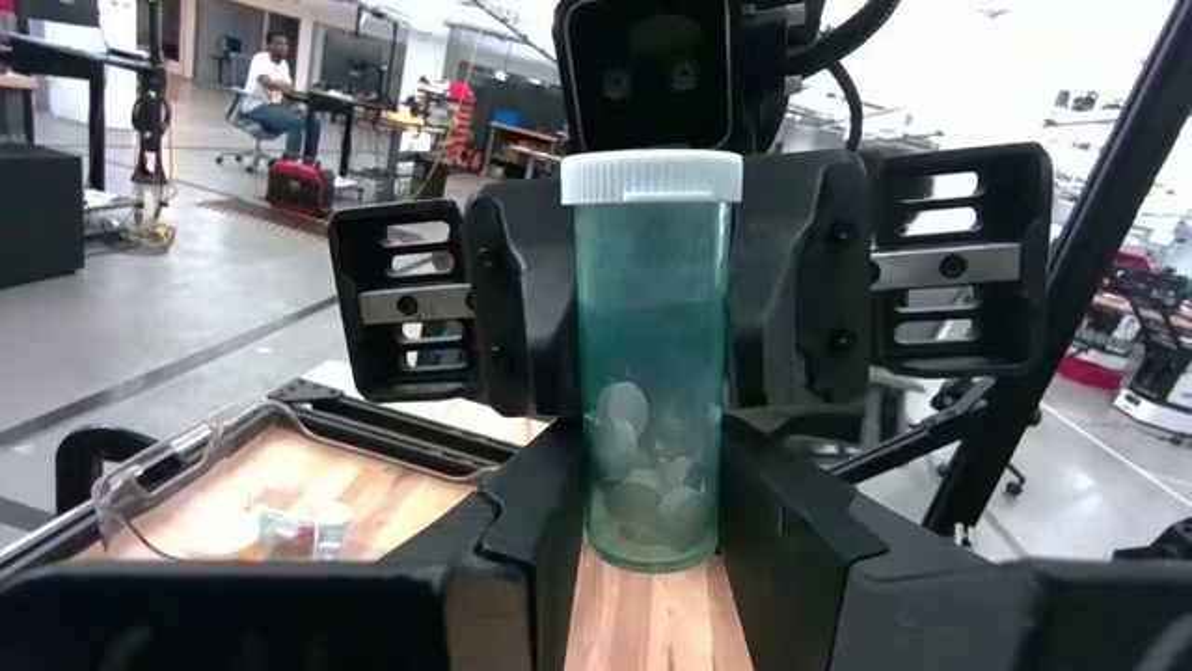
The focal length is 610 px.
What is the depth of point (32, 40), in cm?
315.0
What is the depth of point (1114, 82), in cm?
350.4
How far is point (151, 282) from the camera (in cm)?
310.7
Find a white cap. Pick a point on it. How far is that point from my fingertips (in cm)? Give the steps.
Where the fingertips would meet: at (655, 446), depth ≈ 11.0 cm
White cap: at (639, 176), depth ≈ 8.4 cm
Ahead = object depth − fingertip depth = 8.4 − 11.0 = -2.6 cm
Right of the fingertips ≈ -0.5 cm
Down from the fingertips ≈ -4.2 cm
Total distance = √(ahead² + right² + down²) = √((-2.6)² + (-0.5)² + (-4.2)²) = 5.0 cm
